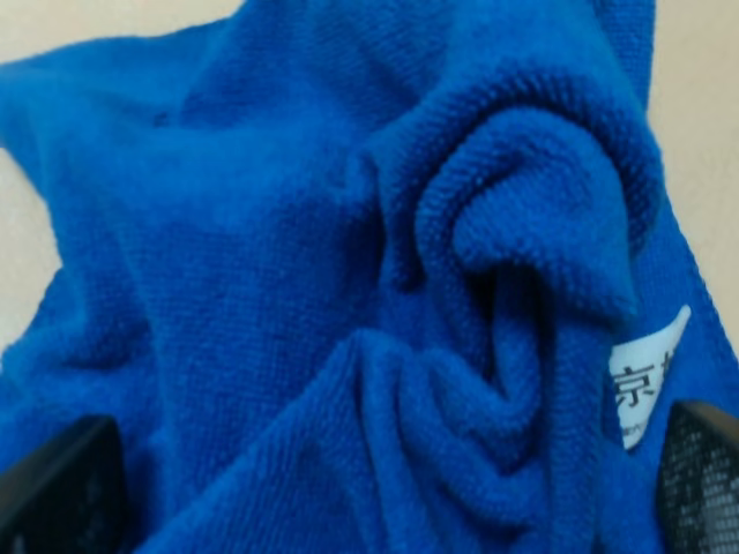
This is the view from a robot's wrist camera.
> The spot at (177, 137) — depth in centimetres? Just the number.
14.0
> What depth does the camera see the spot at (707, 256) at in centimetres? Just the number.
16.5
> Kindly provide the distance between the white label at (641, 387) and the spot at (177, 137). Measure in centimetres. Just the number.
10.4
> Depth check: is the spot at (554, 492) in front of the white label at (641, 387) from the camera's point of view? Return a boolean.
true
